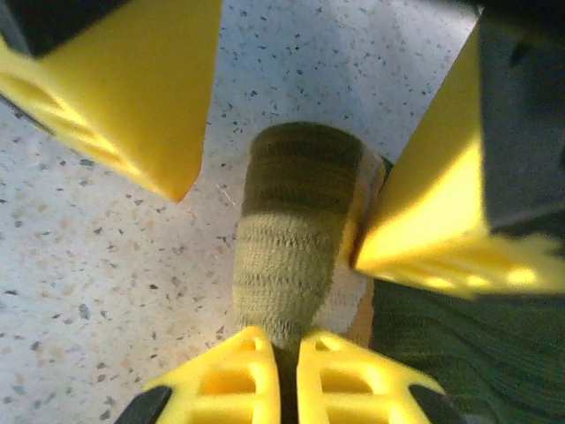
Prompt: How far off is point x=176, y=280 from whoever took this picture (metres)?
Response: Approximately 0.112 metres

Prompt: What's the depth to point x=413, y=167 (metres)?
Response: Approximately 0.078 metres

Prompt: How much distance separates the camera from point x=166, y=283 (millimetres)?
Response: Approximately 111 millimetres

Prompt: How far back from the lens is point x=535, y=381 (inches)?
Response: Approximately 5.4 inches

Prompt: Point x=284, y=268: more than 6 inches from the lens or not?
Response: No

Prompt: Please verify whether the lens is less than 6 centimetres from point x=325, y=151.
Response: No

